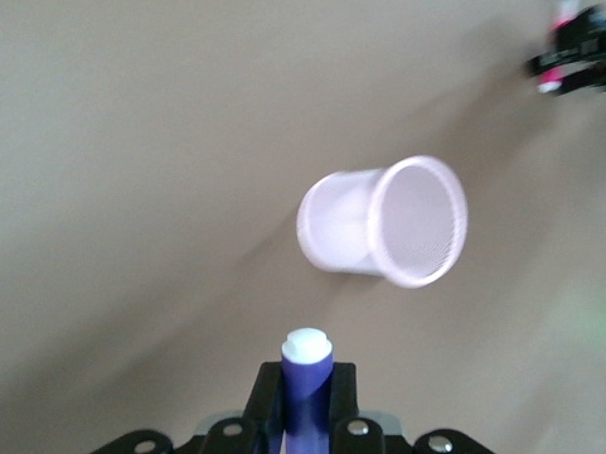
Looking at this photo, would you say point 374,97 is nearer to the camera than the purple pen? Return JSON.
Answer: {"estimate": false}
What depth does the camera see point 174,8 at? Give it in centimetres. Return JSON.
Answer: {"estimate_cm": 32.7}
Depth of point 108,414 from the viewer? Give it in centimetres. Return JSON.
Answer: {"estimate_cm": 31.7}
